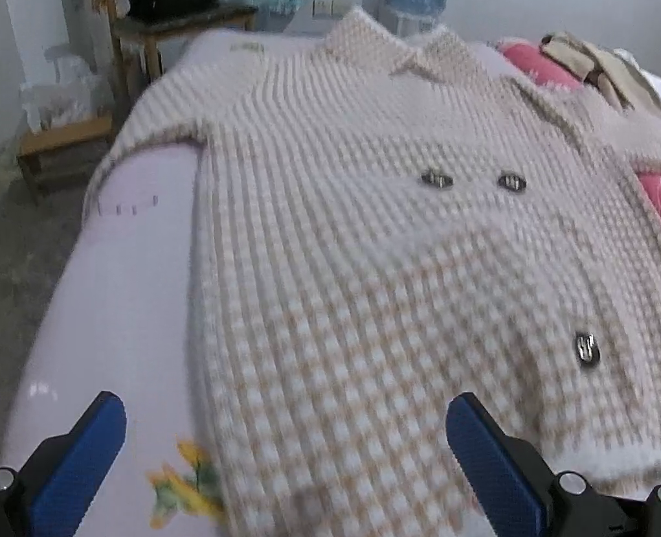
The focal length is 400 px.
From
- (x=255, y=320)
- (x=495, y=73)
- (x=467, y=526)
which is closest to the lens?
(x=467, y=526)

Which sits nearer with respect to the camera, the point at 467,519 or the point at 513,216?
the point at 467,519

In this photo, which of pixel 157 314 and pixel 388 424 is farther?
pixel 157 314

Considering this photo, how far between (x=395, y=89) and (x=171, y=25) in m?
0.847

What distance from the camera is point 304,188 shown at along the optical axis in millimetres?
288

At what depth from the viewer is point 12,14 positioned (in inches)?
35.92

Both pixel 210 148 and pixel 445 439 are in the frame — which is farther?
pixel 210 148

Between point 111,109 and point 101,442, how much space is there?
1.589 m

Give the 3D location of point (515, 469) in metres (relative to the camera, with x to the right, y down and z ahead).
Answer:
(0.044, 0.045, 0.077)

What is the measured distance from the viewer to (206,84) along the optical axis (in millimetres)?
419

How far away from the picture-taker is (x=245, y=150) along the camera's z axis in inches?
12.47

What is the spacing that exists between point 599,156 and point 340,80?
0.333 m

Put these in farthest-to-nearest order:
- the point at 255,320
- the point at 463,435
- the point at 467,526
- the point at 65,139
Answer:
the point at 65,139 > the point at 255,320 > the point at 467,526 > the point at 463,435

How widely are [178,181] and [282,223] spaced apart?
10.4 centimetres

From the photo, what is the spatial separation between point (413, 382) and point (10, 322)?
2.956 ft

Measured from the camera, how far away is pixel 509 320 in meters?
0.190

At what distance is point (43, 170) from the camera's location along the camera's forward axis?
37.09 inches

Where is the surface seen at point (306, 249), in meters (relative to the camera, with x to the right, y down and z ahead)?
(-0.014, -0.011, 0.241)

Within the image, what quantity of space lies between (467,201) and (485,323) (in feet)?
0.404

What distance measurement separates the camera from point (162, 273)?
236 millimetres

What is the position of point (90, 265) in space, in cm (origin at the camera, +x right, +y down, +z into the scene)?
(-15.9, -0.4, 23.2)

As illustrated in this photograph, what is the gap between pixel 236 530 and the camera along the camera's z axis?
0.137 m

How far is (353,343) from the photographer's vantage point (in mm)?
193
